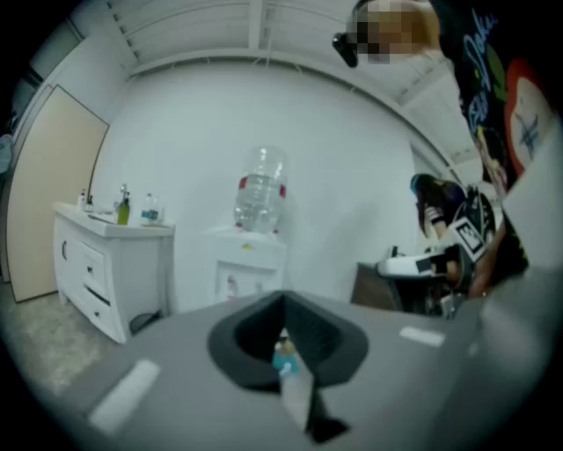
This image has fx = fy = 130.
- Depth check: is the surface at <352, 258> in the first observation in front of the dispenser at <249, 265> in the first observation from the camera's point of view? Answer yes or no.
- no
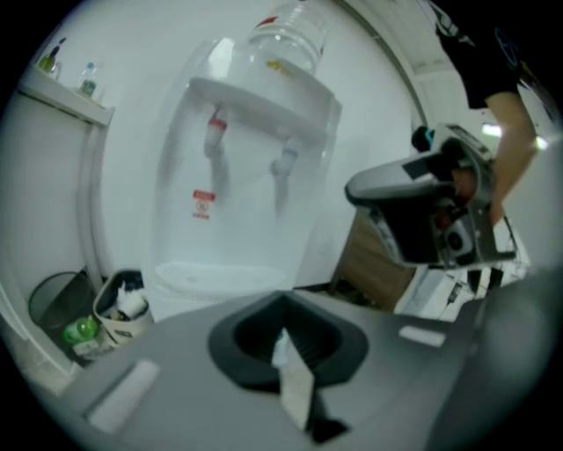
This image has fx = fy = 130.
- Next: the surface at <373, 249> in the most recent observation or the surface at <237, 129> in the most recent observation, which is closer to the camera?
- the surface at <237, 129> in the most recent observation
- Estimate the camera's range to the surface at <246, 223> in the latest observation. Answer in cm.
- approx. 22.6 centimeters
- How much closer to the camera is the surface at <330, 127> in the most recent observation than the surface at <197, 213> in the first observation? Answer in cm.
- 54.9 centimeters
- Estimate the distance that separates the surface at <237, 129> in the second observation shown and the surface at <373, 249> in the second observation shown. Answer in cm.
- approx. 87.9 centimeters
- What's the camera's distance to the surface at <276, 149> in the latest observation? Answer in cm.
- approx. 21.2 centimeters
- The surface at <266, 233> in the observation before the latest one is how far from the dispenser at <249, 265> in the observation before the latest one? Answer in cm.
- approx. 16.5 centimeters
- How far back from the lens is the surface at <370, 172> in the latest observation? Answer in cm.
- approx. 10.4 centimeters
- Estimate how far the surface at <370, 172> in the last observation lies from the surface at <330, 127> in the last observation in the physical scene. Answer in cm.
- approx. 17.3 centimeters
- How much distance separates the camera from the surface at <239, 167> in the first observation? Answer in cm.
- approx. 80.0 centimeters
